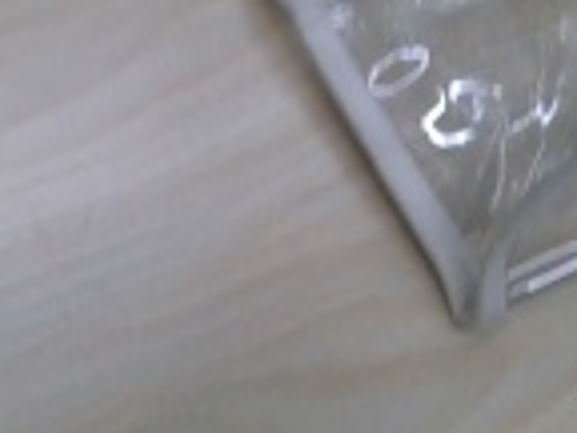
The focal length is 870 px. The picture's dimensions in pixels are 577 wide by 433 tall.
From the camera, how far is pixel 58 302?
0.223 m

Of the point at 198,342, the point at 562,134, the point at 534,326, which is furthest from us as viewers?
the point at 562,134

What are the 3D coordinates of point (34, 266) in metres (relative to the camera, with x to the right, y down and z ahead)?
(-0.068, 0.013, 0.226)

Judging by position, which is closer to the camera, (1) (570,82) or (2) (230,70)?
(2) (230,70)

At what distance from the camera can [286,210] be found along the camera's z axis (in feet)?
0.814

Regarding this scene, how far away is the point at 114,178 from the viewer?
24.1 centimetres

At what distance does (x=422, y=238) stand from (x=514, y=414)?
5.2cm

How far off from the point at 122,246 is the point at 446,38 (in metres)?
0.124

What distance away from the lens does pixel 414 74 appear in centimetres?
27.5

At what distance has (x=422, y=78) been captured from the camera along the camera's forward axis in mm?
275

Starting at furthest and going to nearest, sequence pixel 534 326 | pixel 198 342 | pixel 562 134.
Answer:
pixel 562 134
pixel 534 326
pixel 198 342

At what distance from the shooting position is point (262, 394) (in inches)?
8.89

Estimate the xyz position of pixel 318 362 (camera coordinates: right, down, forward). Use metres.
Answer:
(0.007, 0.038, 0.232)

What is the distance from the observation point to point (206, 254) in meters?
0.238

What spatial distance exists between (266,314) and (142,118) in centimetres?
6.7

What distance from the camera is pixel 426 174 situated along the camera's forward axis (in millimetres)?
262

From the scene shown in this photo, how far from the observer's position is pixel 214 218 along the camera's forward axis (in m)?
0.243

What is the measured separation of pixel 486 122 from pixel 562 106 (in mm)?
26

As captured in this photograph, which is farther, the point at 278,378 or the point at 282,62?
the point at 282,62

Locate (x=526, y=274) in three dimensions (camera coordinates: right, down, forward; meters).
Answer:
(0.064, 0.016, 0.255)

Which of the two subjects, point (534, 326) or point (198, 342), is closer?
point (198, 342)

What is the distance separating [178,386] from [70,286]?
3.9 centimetres
